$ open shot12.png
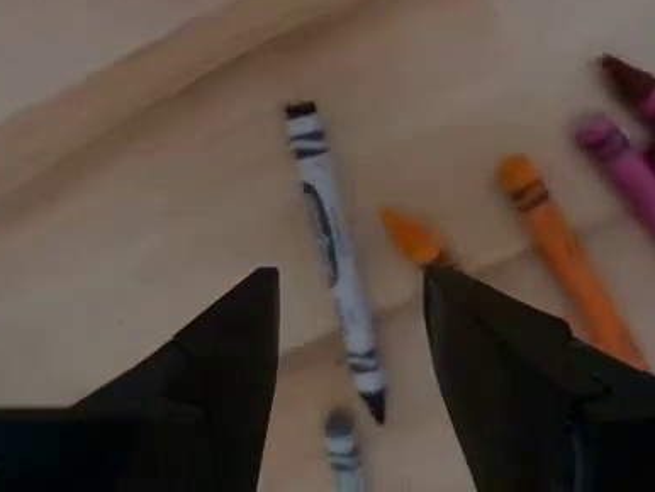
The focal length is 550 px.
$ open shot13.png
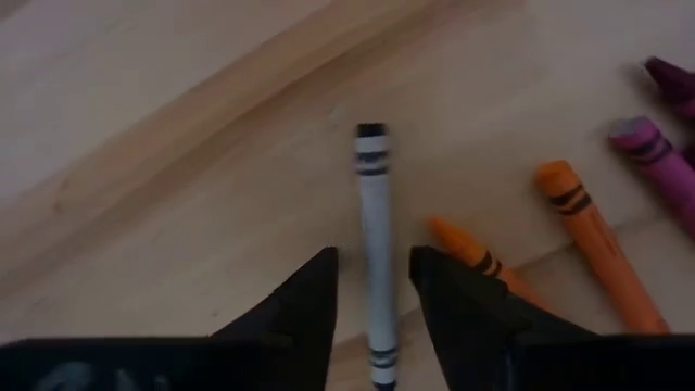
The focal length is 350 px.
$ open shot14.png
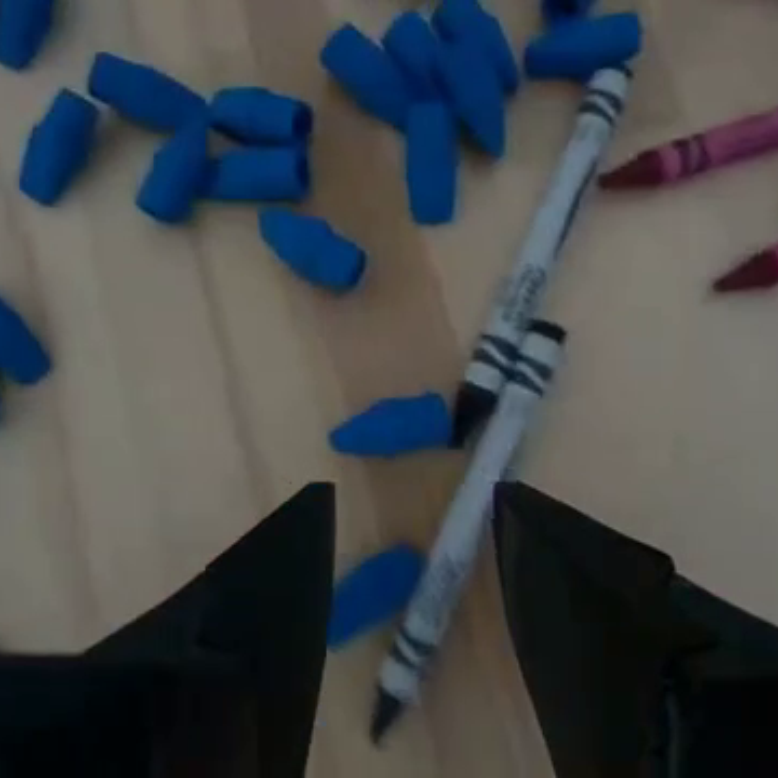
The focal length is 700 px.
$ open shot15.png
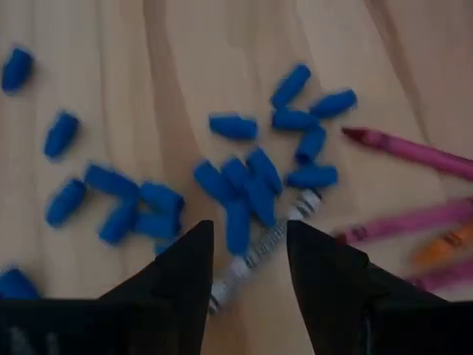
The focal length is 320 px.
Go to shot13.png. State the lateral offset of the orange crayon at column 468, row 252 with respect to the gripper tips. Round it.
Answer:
2 centimeters right.
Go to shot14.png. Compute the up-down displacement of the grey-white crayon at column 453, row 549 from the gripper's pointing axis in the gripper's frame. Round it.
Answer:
The grey-white crayon at column 453, row 549 is 2 centimeters down.
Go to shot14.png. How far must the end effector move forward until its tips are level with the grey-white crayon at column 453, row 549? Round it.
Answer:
Roughly 3 centimeters ahead of the tips.
